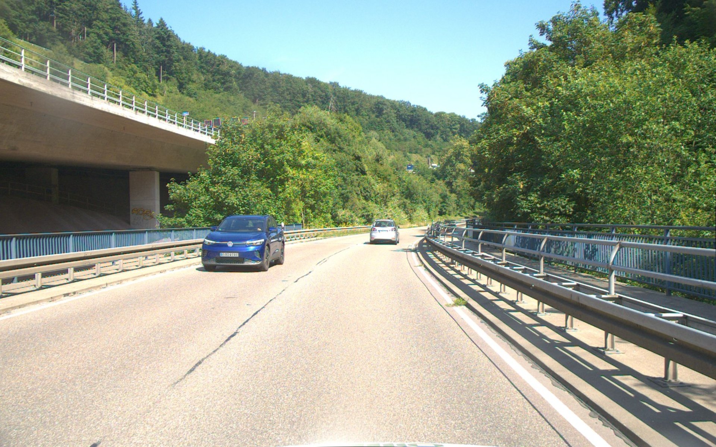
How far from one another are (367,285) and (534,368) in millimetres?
7845

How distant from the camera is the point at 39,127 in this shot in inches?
1476

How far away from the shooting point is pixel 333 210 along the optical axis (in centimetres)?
7708

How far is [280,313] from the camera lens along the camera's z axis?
9.66m

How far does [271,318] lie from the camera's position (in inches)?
363

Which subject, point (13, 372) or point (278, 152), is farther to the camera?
point (278, 152)

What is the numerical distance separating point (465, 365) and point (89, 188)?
71781 millimetres

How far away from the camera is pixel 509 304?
33.8 feet

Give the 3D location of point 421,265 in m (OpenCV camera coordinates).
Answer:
(1.85, 1.42, 19.48)

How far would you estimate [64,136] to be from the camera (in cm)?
4105

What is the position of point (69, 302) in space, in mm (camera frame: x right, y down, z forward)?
(-5106, 1367, 10450)

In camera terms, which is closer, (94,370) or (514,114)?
(94,370)

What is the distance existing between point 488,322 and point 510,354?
212cm

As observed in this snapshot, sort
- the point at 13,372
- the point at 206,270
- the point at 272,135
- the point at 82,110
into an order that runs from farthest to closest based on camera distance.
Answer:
1. the point at 272,135
2. the point at 82,110
3. the point at 206,270
4. the point at 13,372

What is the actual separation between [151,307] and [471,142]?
17939mm

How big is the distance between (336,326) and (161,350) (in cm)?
257

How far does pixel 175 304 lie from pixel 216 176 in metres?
26.2

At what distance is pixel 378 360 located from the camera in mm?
6609

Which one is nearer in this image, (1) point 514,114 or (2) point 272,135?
(1) point 514,114

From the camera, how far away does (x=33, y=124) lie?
1451 inches

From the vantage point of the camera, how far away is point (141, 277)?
14.7 metres

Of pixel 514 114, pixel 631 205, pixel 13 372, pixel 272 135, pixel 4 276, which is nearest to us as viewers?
pixel 13 372

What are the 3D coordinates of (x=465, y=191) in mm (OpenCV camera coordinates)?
(4696, -1262, 27880)
